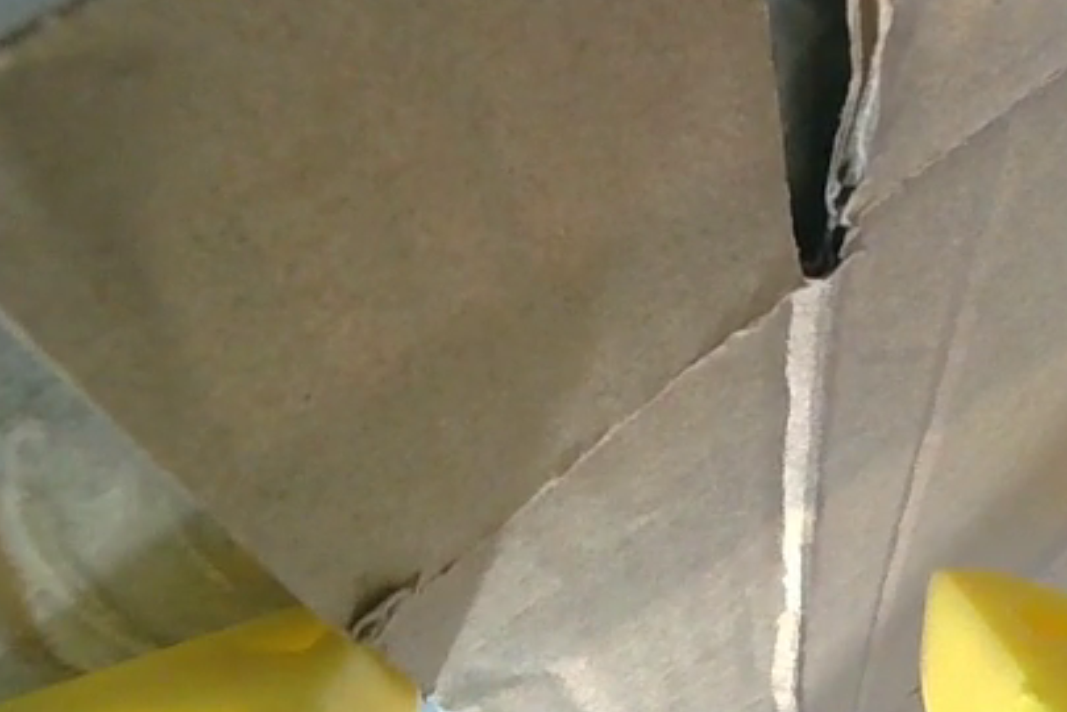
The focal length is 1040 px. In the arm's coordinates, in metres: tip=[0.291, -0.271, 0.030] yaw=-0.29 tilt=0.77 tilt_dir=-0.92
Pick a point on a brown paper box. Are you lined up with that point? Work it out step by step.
Brown paper box: pixel (383, 201)
Going straight down, the gripper lands at: (587, 532)
Error right in the picture ≈ -0.009 m
Error up in the picture ≈ 0.052 m
Picture right, in the arm's axes = (cos(yaw), sin(yaw)) = (cos(-0.29), sin(-0.29)) = (0.958, -0.286)
Picture up, in the arm's axes = (-sin(yaw), cos(yaw)) = (0.286, 0.958)
Move = error right × picture right + error up × picture up = -0.009 × (0.958, -0.286) + 0.052 × (0.286, 0.958) = (0.006, 0.052) m
Target = tip + move = (0.291, -0.271) + (0.006, 0.052) = (0.297, -0.219) m
Distance to move = √(0.006² + 0.052²) = 0.052 m
Lined up (within 0.02 m)? 0.052 ≥ 0.02, so no
